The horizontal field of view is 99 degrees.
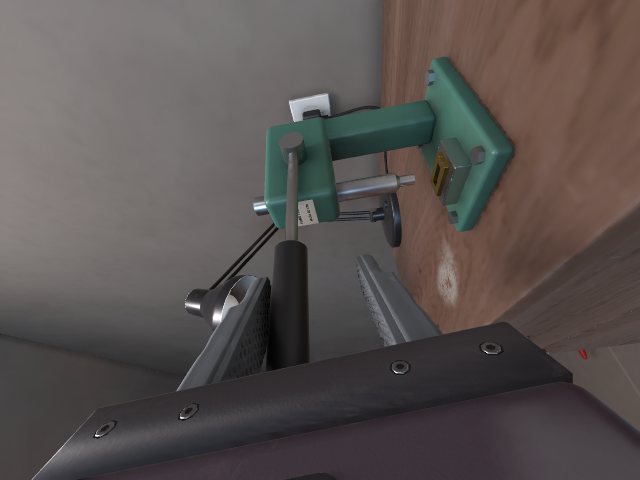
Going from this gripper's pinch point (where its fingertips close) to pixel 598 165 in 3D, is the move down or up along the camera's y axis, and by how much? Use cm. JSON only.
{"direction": "up", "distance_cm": 6.5}

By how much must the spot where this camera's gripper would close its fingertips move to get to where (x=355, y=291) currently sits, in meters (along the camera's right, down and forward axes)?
(0.191, 0.244, 1.278)

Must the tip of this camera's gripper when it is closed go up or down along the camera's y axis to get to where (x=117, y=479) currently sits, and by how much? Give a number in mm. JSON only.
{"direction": "down", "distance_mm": 16}

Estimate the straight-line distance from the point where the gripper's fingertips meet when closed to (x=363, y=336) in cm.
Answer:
224.0

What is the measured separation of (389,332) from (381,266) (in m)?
1.181

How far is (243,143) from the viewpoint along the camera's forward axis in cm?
65.5

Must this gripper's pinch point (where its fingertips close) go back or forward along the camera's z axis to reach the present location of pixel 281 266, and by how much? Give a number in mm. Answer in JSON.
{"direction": "back", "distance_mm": 21}

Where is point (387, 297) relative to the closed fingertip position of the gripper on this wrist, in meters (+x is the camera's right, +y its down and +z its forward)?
(0.031, -0.004, -0.067)

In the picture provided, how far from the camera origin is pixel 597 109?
129 mm

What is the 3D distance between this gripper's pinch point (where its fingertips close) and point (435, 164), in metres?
0.158

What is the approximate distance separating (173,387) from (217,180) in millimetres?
2895

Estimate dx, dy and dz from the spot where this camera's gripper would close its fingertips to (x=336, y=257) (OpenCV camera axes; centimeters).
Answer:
(7.1, 4.4, 96.0)

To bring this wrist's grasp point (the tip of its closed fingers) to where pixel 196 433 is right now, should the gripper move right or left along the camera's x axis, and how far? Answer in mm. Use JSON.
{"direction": "left", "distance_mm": 23}

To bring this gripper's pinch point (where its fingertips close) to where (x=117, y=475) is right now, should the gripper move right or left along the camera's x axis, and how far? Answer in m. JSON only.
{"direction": "left", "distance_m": 0.035}

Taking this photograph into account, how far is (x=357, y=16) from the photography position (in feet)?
1.538

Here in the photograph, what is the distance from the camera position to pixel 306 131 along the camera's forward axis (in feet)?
0.917

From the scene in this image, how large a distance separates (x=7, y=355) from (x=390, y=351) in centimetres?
235.1

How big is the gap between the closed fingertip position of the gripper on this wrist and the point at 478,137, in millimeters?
161

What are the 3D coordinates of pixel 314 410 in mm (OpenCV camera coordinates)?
(-1, 35, 57)

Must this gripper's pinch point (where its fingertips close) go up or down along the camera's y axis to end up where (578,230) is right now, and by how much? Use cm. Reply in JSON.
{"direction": "up", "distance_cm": 3.4}
